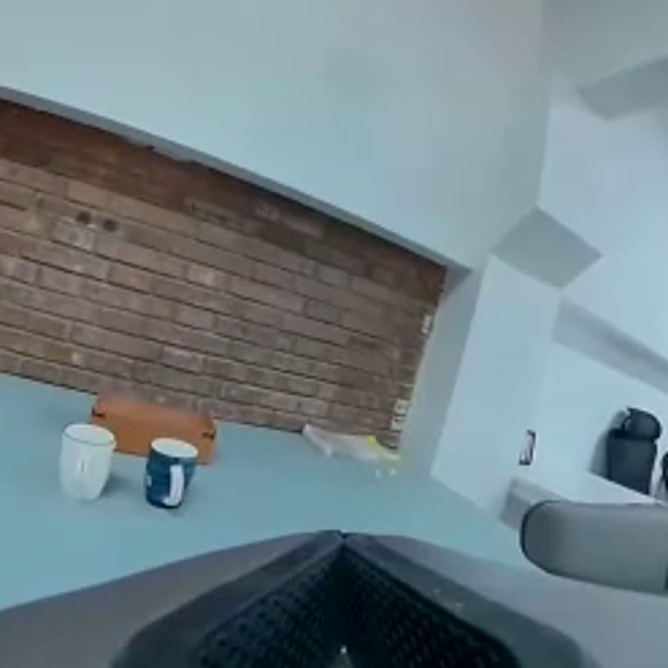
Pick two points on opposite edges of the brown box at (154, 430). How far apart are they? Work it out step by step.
Physical size ≈ 23.3 cm
Opposite edges: (92, 418), (214, 442)
Apparent size = √((214 - 92)² + (442 - 418)²) = 124 px
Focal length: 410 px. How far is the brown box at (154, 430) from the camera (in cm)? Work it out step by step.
Distance = focal length × physical size / apparent size = 410 × 23.3 / 124 = 77.0 cm
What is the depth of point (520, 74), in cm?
127.4
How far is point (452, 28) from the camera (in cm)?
114.1
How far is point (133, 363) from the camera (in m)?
1.016
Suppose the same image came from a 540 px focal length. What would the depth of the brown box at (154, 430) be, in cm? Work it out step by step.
Distance = focal length × physical size / apparent size = 540 × 23.3 / 124 = 101.5 cm
